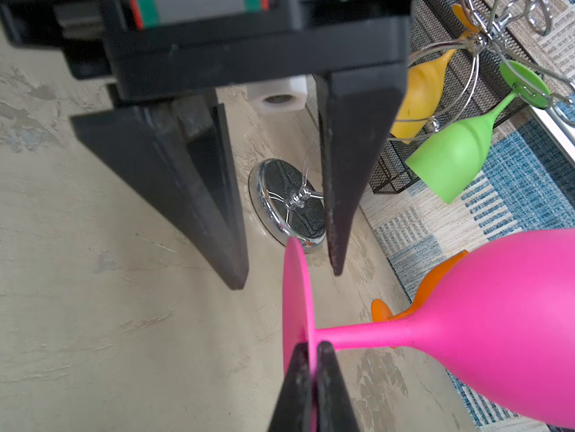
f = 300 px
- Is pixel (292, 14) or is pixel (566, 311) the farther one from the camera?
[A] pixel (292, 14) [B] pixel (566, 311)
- B
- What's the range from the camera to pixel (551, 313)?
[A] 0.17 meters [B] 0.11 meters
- B
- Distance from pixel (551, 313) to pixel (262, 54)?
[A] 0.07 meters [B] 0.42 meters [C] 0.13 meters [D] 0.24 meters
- C
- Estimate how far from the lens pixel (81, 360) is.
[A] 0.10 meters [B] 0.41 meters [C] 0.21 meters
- C
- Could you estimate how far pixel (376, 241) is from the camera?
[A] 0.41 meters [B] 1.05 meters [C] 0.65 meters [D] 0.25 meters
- C
